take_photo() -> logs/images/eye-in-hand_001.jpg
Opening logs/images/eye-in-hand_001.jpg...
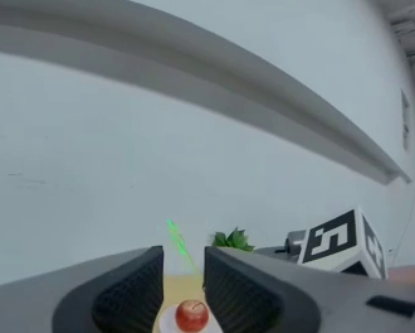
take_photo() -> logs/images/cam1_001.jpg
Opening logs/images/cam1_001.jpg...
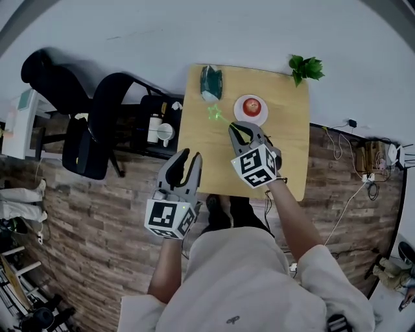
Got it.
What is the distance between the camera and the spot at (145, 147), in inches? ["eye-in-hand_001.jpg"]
Around 22.0 inches.
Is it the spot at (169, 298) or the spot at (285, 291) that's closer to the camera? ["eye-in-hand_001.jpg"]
Closer: the spot at (285, 291)
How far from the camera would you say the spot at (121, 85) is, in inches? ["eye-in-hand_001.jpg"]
About 20.0 inches from the camera.
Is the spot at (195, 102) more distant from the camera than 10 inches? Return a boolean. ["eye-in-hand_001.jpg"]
True
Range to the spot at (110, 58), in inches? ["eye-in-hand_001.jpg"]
19.0 inches.
